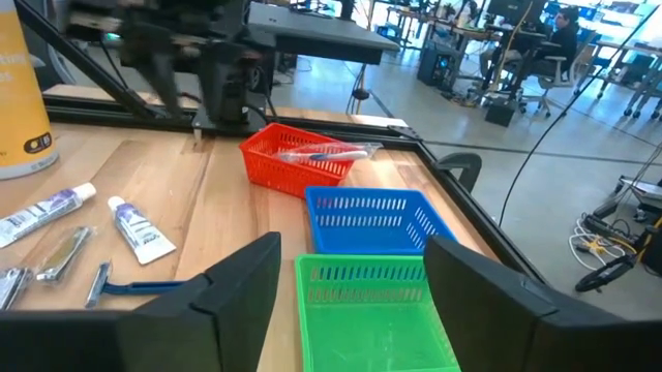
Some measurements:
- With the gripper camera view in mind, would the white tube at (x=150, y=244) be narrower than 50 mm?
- yes
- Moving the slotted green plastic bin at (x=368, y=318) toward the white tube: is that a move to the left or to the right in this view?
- left
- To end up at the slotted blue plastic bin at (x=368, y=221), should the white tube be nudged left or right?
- right
